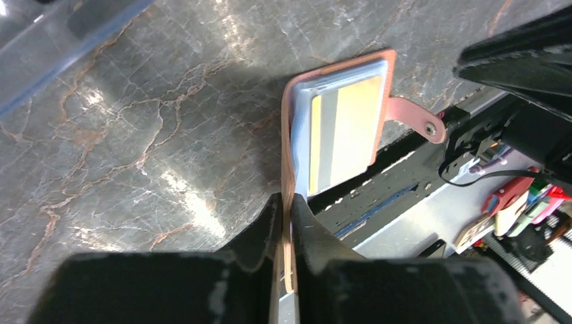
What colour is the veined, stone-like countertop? Grey with brownish veins
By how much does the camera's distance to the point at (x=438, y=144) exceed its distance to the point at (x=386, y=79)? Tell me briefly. Approximately 4.4in.
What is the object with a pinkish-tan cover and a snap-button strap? It is a small card holder or wallet.
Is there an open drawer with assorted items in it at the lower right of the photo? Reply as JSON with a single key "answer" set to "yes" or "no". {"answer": "yes"}
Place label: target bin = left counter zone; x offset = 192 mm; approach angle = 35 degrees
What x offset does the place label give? 192 mm
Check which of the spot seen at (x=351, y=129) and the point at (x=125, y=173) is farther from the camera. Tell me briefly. The spot seen at (x=351, y=129), by depth.
